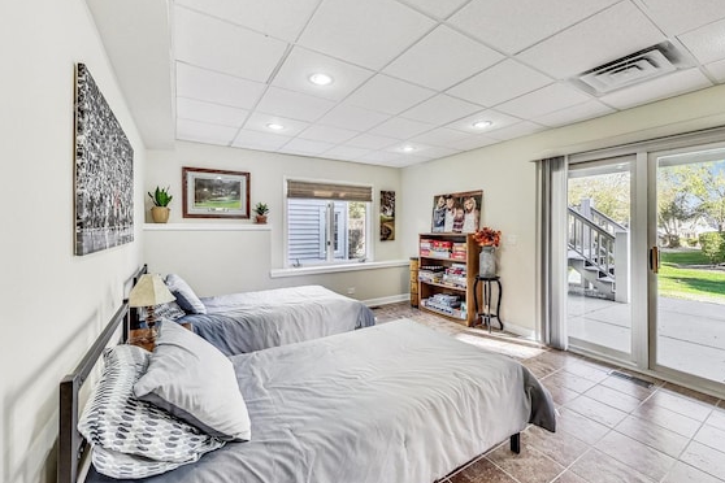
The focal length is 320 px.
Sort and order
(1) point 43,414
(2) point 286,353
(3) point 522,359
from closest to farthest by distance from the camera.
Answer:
(1) point 43,414, (2) point 286,353, (3) point 522,359

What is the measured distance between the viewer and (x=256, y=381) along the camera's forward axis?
1736 millimetres

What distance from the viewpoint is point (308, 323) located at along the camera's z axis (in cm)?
319

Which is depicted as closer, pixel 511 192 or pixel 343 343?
pixel 343 343

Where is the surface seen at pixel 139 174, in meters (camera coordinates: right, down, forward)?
(-2.39, -0.71, 3.54)

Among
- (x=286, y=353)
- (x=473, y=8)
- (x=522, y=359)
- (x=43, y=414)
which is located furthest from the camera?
(x=522, y=359)

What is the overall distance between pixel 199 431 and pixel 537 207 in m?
3.96

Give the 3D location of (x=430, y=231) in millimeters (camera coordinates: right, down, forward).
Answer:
(1166, -160, 5507)

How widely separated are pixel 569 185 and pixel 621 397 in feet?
7.32

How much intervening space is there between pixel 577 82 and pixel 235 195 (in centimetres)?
408

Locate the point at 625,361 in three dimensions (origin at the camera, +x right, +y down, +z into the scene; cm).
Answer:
(261, 119, 315)

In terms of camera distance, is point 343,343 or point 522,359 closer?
point 343,343

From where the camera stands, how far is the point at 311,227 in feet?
17.7

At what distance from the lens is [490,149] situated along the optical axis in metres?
4.45

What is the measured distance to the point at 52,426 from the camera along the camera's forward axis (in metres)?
1.06

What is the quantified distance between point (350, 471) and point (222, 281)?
3459 mm

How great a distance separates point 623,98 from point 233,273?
4.55 meters

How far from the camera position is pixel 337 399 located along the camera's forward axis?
5.04 feet

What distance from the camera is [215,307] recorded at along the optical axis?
3.26m

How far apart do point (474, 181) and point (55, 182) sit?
14.8 ft

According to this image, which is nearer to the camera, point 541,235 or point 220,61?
point 220,61

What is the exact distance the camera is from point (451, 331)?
425 cm

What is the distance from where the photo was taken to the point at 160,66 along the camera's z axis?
2.13 metres
